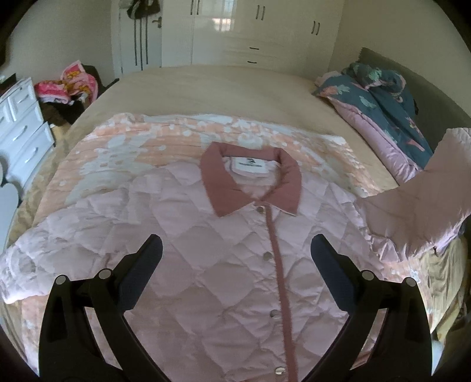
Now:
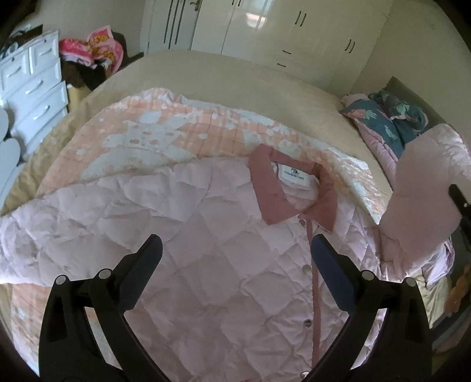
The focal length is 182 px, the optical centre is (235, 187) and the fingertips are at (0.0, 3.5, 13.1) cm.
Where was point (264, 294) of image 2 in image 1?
[219, 284]
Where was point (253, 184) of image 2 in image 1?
[204, 181]
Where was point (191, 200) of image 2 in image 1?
[146, 205]
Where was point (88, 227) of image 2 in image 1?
[68, 240]
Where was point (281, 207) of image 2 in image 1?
[233, 197]
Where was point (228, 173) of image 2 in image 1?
[179, 175]
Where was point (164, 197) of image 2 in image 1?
[124, 206]
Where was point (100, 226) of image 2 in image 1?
[76, 238]
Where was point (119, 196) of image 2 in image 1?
[90, 212]
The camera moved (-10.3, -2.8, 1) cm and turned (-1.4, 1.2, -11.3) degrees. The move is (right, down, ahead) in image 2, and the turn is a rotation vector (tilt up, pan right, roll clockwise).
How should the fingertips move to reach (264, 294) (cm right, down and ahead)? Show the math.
Same point in image 1: (219, 284)
Lens distortion: too large to triangulate
Depth by eye ≈ 23.8 cm
Right of the camera ≈ 4.3 cm
Down from the camera ≈ 16.3 cm
Offset = (right, down, depth) − fingertips = (4.3, 16.3, 23.8) − (0.0, 3.5, 13.1) = (4.3, 12.8, 10.7) cm
Would closing now pinch that exact spot? no
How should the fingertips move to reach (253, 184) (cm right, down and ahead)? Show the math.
Same point in image 1: (204, 181)
Lens distortion: small
Without the rotation = (204, 181) rotated by (1.4, -1.2, 11.3) degrees = (202, 170)
Parallax in x = 202 − 253 = -51 px
Pixels from centre = 202 − 235 = -33 px
Depth = (focal length × move right − pixels from centre × move ahead) ÷ parallax = (182 × (-10.3) − (-33) × 1) ÷ (-51) = (-1874.6 − (-33)) ÷ (-51) = -1841.6 ÷ (-51) = 36.1 cm
Right of the camera = (x − centre x) × depth ÷ focal length = (253 − 235) × 36.1 ÷ 182 = 3.6 cm
Down from the camera = (y − centre y) × depth ÷ focal length = (184 − 187) × 36.1 ÷ 182 = -0.6 cm
Offset = (right, down, depth) − fingertips = (3.6, -0.6, 36.1) − (0.0, 3.5, 13.1) = (3.6, -4.1, 23.0) cm
Would closing now pinch that exact spot? no
